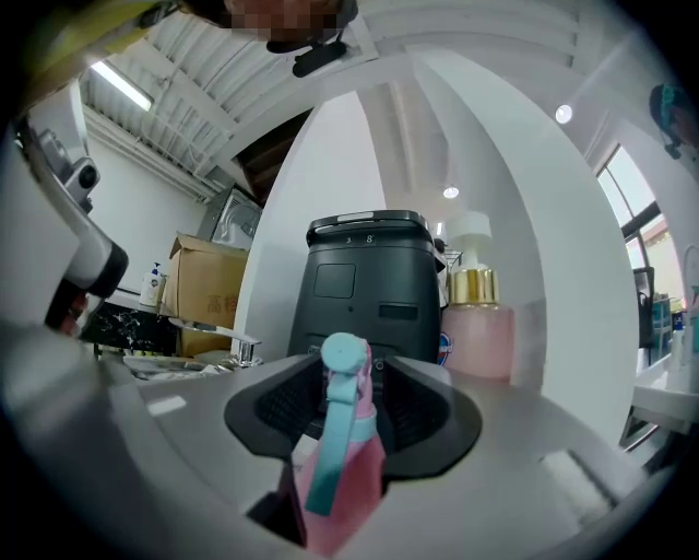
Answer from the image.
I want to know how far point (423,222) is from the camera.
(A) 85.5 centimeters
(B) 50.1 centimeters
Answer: (B)
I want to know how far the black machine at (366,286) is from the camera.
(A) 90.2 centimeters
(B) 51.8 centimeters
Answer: (B)
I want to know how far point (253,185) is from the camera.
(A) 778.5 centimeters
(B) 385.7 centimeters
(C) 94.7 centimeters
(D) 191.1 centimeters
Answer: (D)
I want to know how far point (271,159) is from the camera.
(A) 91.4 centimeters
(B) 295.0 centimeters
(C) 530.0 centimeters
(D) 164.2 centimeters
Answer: (D)
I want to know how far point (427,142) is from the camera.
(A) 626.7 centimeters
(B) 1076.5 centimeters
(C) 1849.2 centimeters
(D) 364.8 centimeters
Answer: (D)
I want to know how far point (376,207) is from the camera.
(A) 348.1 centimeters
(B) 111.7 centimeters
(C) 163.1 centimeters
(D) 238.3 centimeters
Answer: (D)
